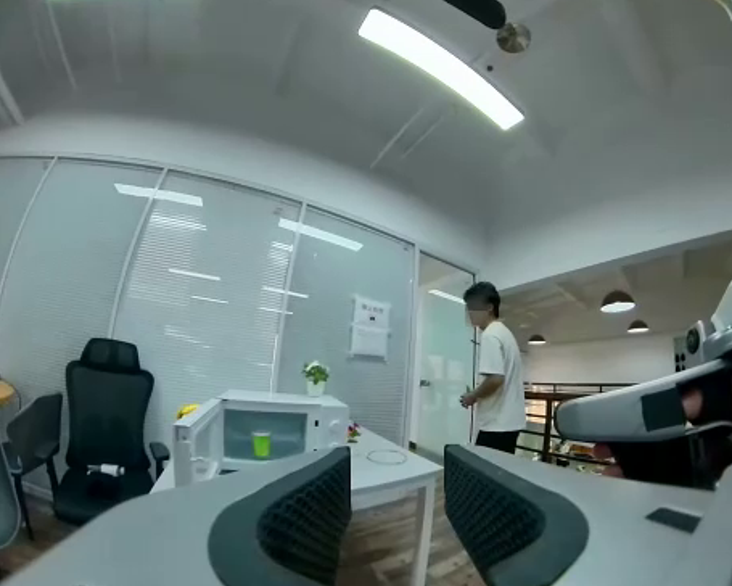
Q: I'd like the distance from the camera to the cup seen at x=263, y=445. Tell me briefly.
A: Depth: 2.4 ft.
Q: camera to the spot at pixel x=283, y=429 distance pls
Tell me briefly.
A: Looks like 2.5 ft.
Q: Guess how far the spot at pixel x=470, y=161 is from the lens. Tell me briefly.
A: Maybe 9.2 ft.
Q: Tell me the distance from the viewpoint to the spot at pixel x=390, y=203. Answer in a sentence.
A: I'd say 8.0 ft.
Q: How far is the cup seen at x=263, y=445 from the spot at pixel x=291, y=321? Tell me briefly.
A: About 3.6 ft apart.
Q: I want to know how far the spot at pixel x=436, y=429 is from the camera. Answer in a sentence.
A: It's 7.0 ft away.
